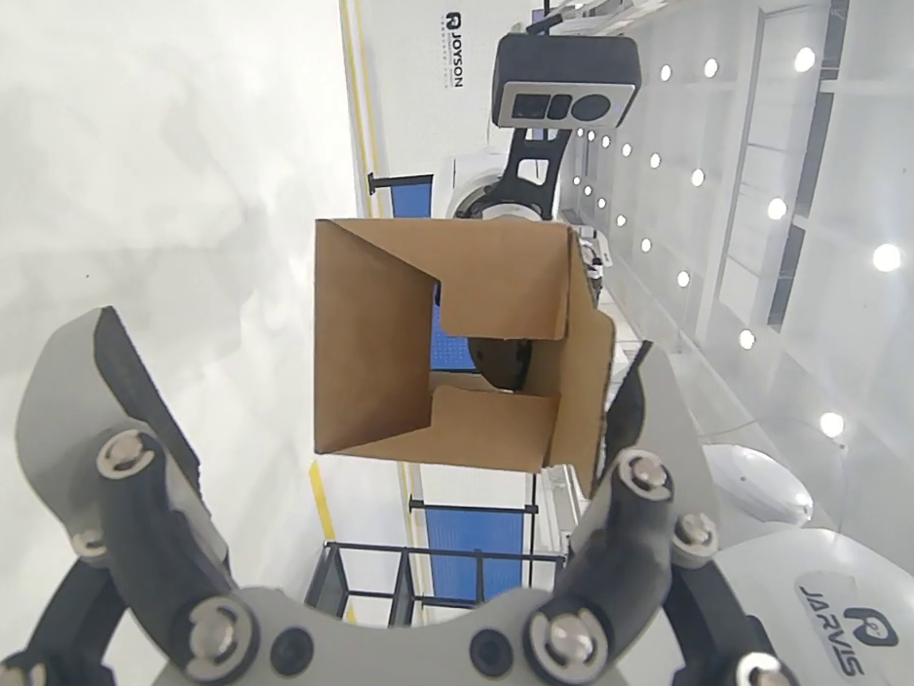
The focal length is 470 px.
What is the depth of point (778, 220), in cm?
457.3
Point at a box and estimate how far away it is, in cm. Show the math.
Position in the image: (510, 278)
Edge pixels: (446, 464), (472, 220)
Apparent span = sqrt((472 - 446)^2 + (464 - 220)^2) = 245 px
Physical span ≈ 8.4 cm
Depth = focal length * physical span / apparent span = 470 * 8.4 / 245 = 16.1 cm
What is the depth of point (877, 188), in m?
3.541
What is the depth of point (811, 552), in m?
0.379
